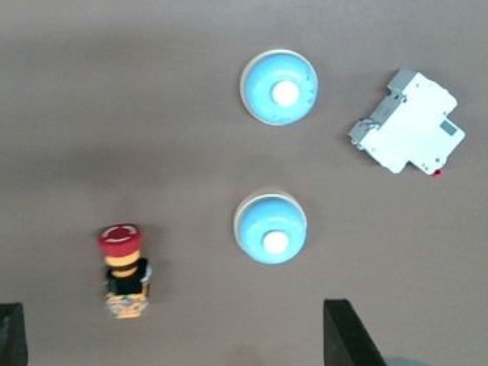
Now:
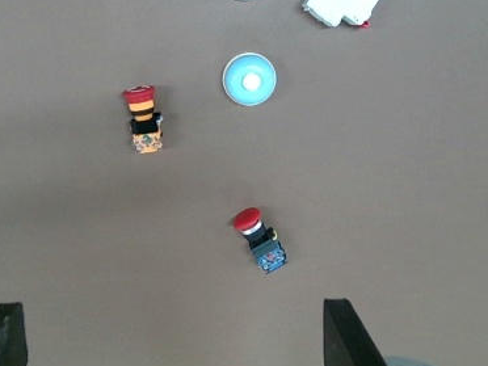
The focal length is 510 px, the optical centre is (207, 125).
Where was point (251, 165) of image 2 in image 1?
[262, 331]
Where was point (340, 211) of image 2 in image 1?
out of view
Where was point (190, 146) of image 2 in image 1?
[185, 303]
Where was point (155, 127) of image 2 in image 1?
[139, 287]
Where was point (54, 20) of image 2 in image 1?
[8, 131]
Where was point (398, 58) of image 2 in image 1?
[468, 209]
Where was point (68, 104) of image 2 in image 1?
[23, 241]
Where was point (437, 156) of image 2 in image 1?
out of view
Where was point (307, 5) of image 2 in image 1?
[359, 142]
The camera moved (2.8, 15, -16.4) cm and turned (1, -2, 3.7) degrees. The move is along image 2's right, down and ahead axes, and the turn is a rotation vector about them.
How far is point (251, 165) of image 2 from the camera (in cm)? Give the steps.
Same point in image 1: (262, 331)
Lens distortion: small
Without the rotation = (262, 331) rotated by (-1, 2, -3.7) degrees = (294, 338)
Parallax in y = 338 - 165 = 173 px
Pixels from centre = 338 - 125 = 213 px
Depth = (focal length * move down - pixels from centre * move ahead) / parallax = (510 * 15 - 213 * (-16.4)) / 173 = (7650 - (-3493.2)) / 173 = 11143.2 / 173 = 64.4 cm
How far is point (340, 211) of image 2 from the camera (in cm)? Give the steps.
Same point in image 1: out of view, so can't triangulate
Depth by eye: about 65.1 cm
